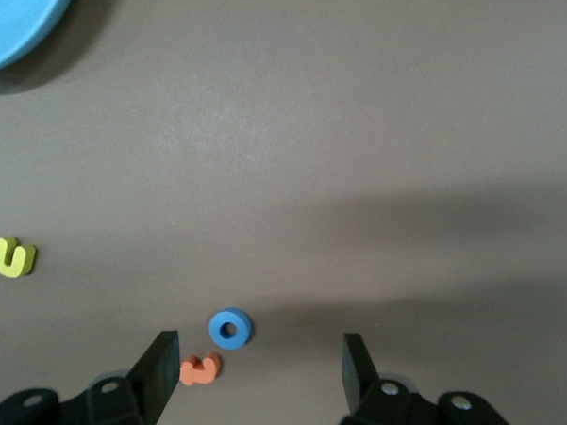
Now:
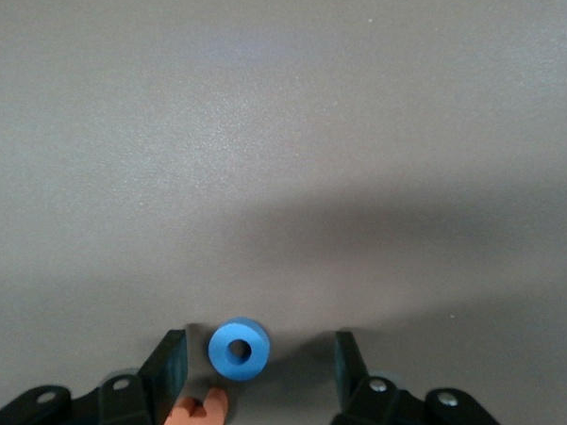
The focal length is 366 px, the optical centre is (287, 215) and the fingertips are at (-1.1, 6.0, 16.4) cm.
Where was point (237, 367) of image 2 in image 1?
[227, 340]
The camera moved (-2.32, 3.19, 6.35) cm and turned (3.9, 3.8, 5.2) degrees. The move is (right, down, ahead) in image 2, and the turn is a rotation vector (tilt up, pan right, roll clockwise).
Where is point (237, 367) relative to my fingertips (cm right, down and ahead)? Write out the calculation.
In image 1: (227, 340)
Lens distortion: small
Corrected for the turn = (227, 340) rotated by (-3.9, -3.8, -5.2) degrees = (213, 377)
Parallax in x = 213 - 237 = -24 px
Pixels from centre = 213 - 287 = -74 px
Depth = (focal length * move right - pixels from centre * move ahead) / parallax = (366 * (-2.32) - (-74) * 6.35) / (-24) = (-849.12 - (-469.9)) / (-24) = -379.22 / (-24) = 15.8 cm
Right of the camera = (x - centre x) * depth / focal length = (237 - 287) * 15.8 / 366 = -2.2 cm
Down from the camera = (y - centre y) * depth / focal length = (367 - 215) * 15.8 / 366 = 6.6 cm
Offset = (right, down, depth) - fingertips = (-2.2, 6.6, 15.8) - (-1.1, 6.0, 16.4) = (-1.1, 0.6, -0.6) cm
If I closed now, would that point be between the fingertips? yes
